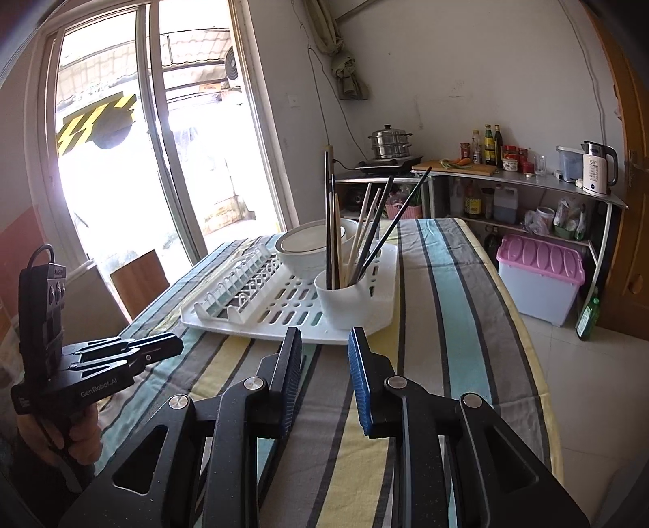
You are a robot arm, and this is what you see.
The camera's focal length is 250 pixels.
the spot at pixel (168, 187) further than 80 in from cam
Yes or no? no
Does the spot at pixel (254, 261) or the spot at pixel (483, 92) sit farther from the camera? the spot at pixel (483, 92)
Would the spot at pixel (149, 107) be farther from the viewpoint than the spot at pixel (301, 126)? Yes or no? no
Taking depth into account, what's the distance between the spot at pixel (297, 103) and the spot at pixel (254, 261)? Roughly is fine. about 52 in
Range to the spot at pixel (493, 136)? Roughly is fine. about 42 in
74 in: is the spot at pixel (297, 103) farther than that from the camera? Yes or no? no
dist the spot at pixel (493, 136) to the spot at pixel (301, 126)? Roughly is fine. about 48 in
